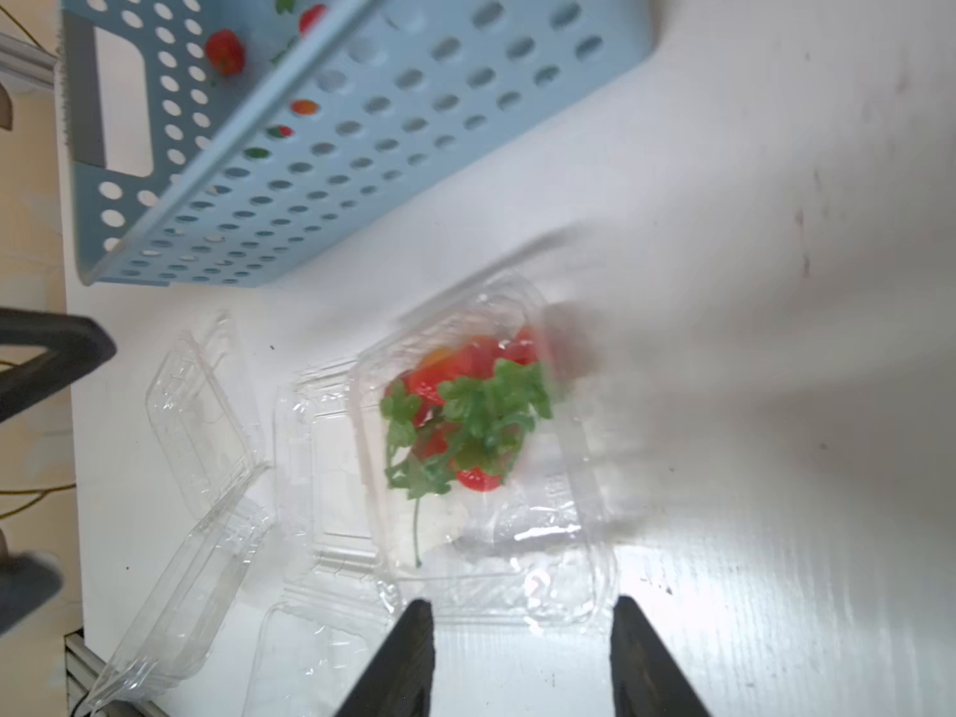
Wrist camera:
I need to move sideways to line up with the light blue perforated basket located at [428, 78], and the move is 2.5 centimetres left.
Per the wrist feed, pointing the jaws at the light blue perforated basket needs a move up.
Only counting the approach direction, the light blue perforated basket is forward of the fingertip plane by 9.0 centimetres.
